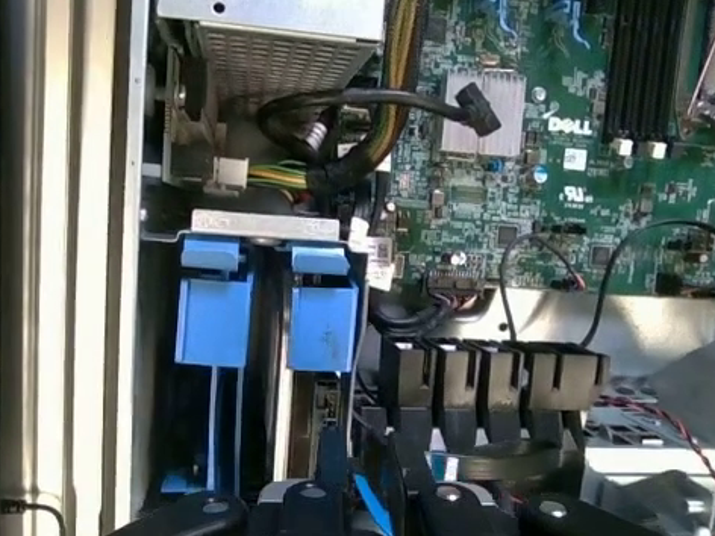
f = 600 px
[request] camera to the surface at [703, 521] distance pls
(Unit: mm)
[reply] Around 215 millimeters
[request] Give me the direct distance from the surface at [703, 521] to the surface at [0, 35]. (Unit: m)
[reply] Around 0.369 meters
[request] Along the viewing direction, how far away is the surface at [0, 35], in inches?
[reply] Around 11.2 inches
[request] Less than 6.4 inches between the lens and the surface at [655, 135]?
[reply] No
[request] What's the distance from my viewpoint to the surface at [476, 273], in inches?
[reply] Around 13.5 inches
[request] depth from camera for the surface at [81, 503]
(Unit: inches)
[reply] Around 12.8 inches
